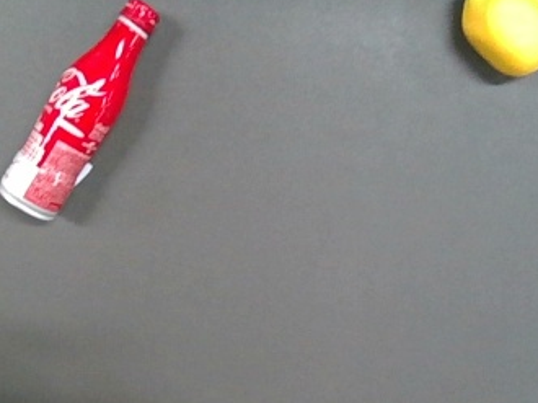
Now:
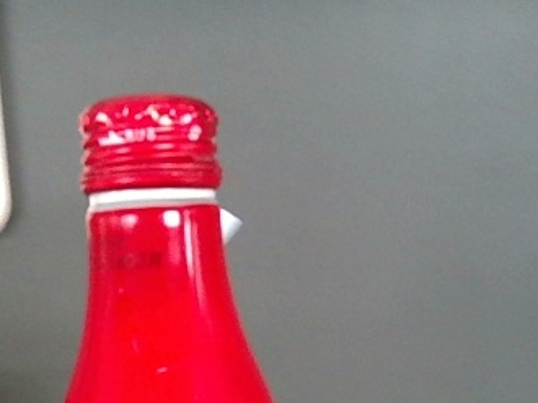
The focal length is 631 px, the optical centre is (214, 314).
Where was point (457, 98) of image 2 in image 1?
[290, 81]
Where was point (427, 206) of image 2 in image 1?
[263, 176]
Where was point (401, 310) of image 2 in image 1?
[237, 273]
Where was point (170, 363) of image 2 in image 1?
moved
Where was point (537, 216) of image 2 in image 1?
[364, 198]
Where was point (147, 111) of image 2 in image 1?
moved
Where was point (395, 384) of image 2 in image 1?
[230, 346]
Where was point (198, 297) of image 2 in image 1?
moved
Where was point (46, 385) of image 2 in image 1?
out of view
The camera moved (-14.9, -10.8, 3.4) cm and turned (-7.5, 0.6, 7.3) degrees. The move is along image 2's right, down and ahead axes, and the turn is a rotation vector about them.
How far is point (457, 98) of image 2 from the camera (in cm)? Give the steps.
Same point in image 1: (290, 81)
Lens distortion: small
Corrected for the turn = (290, 81) rotated by (7.5, -0.6, -7.3) degrees = (250, -26)
Disparity in x = 250 - 457 = -207 px
Pixels from centre = 250 - 214 = 36 px
Depth = (focal length * move right - pixels from centre * move ahead) / disparity = (631 * (-14.9) - 36 * 3.4) / (-207) = (-9401.9 - 122.4) / (-207) = -9524.3 / (-207) = 46.0 cm
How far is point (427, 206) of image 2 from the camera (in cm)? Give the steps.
Same point in image 1: (263, 176)
Lens distortion: small
Corrected for the turn = (263, 176) rotated by (7.5, -0.6, -7.3) degrees = (234, 82)
Disparity in x = 234 - 427 = -193 px
Pixels from centre = 234 - 214 = 20 px
Depth = (focal length * move right - pixels from centre * move ahead) / disparity = (631 * (-14.9) - 20 * 3.4) / (-193) = (-9401.9 - 68) / (-193) = -9469.9 / (-193) = 49.1 cm
